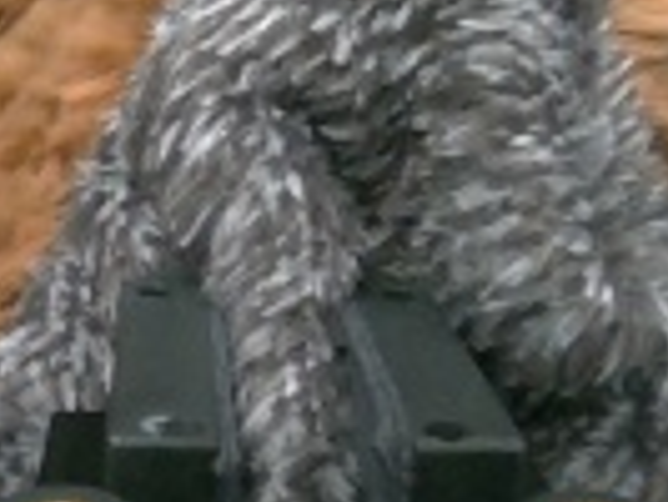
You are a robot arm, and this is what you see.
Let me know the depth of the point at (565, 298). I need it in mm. 93
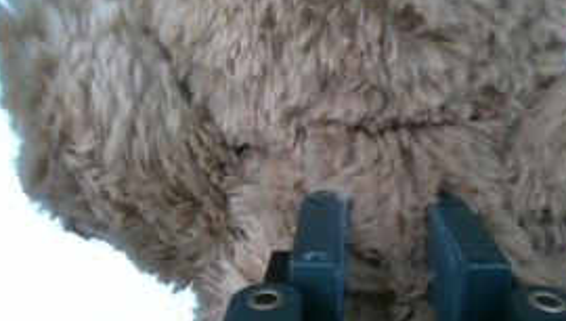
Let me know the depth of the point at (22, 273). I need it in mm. 279
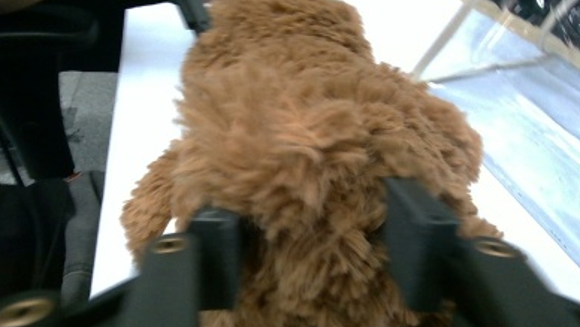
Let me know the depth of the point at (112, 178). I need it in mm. 252
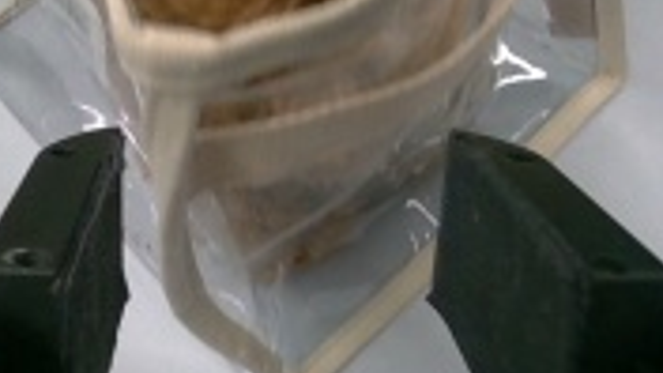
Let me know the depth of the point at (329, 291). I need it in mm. 323
